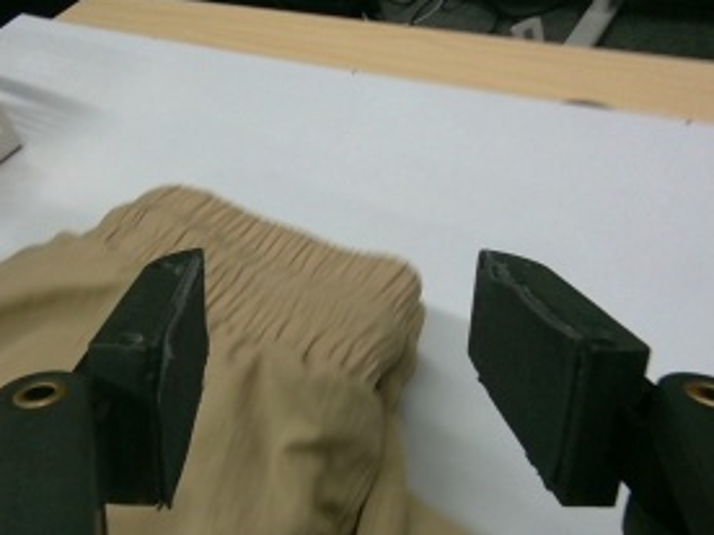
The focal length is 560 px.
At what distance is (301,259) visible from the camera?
0.694ft

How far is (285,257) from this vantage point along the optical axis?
0.701 feet

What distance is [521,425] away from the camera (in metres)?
0.086

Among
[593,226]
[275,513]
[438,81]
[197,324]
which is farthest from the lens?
[438,81]

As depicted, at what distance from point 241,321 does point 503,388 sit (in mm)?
116

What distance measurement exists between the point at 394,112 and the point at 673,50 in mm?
1374

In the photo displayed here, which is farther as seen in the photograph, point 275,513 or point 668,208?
point 668,208

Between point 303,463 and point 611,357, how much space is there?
10.9 centimetres

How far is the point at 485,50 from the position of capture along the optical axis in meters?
0.420

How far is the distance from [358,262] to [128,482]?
0.459 ft

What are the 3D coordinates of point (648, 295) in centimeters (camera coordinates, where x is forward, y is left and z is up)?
(25.2, -12.2, -1.2)

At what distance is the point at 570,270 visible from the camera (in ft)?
0.866

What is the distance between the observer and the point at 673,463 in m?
0.064

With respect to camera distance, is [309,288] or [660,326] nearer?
[309,288]

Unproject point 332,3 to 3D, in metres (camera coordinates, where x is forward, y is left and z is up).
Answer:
(1.622, 0.073, 0.770)

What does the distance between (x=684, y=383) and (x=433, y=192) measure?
0.785 ft

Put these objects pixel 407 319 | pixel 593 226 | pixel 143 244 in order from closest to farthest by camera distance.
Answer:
pixel 407 319
pixel 143 244
pixel 593 226

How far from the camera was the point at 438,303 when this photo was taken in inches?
10.26

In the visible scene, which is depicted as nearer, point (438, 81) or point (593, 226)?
point (593, 226)

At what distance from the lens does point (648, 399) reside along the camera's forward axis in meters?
0.074

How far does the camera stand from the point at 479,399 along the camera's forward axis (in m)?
0.230

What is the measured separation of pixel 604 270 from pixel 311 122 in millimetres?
193

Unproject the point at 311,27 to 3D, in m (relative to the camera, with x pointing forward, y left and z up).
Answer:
(0.480, 0.040, 0.208)
